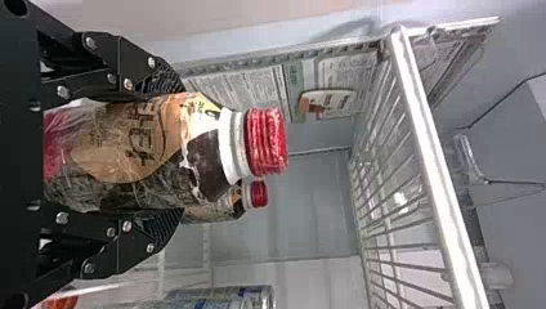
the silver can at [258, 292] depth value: 332 mm
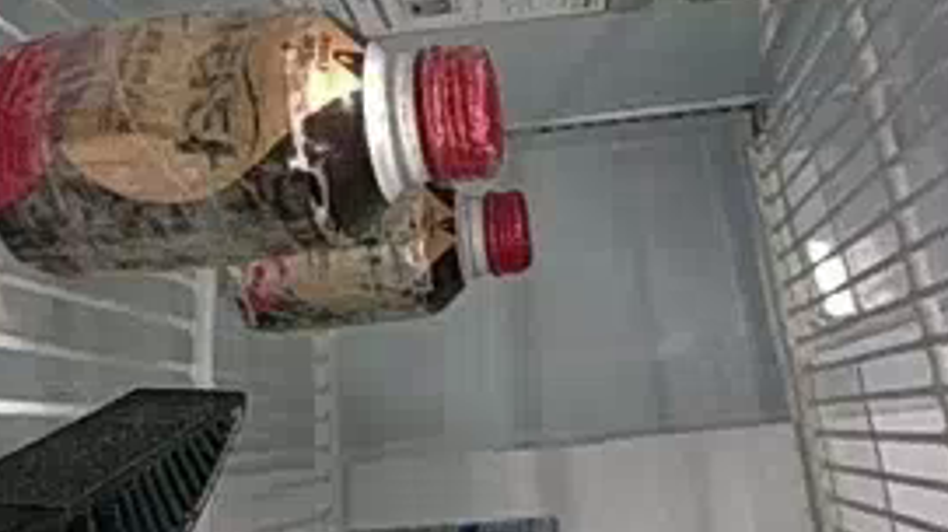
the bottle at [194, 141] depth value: 177 mm
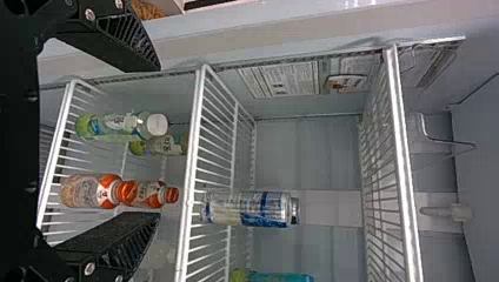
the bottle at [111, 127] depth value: 470 mm
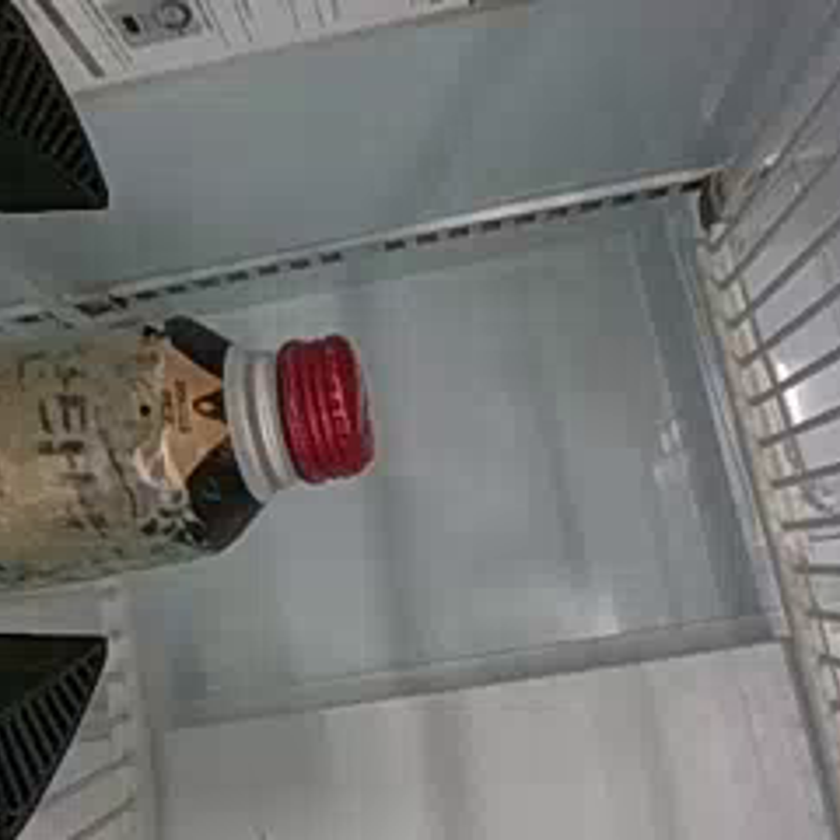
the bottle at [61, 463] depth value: 176 mm
